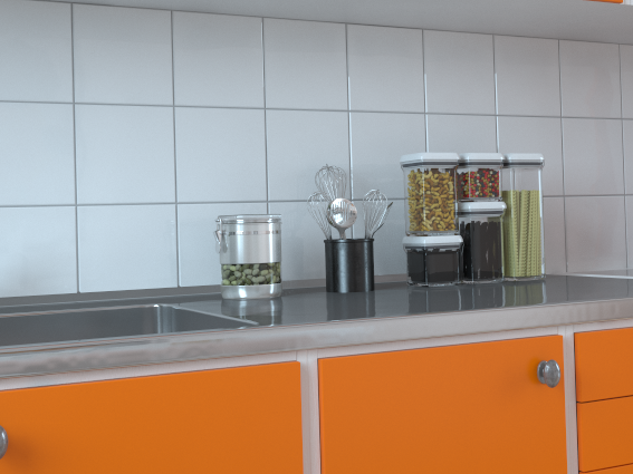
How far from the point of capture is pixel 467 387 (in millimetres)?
1390

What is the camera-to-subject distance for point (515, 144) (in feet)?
7.35

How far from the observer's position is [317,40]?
203cm

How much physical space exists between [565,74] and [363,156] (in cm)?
58

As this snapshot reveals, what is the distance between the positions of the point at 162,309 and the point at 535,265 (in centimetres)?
77

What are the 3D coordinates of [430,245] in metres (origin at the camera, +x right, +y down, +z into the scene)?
(0.22, 0.02, 1.90)

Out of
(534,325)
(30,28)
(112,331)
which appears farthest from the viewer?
(30,28)

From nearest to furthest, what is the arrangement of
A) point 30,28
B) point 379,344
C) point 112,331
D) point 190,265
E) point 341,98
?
point 379,344 → point 112,331 → point 30,28 → point 190,265 → point 341,98

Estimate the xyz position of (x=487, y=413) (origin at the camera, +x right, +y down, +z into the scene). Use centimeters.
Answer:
(24, 25, 140)

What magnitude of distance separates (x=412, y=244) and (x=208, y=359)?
0.77 meters

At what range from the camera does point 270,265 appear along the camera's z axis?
5.79 ft

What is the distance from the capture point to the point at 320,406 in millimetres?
1303

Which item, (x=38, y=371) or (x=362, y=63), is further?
(x=362, y=63)

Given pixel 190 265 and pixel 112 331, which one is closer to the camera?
pixel 112 331

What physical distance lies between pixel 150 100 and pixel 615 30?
1.07 meters

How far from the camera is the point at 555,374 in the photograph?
142 centimetres

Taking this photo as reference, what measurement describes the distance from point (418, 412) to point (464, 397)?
0.08 metres

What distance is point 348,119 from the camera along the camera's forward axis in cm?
207

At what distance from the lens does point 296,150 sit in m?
2.01

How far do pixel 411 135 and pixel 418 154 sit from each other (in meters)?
0.23

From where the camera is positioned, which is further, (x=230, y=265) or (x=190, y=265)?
(x=190, y=265)

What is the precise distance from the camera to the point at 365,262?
1.84 metres

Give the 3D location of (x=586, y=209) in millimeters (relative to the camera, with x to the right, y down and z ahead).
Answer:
(644, -66, 2326)
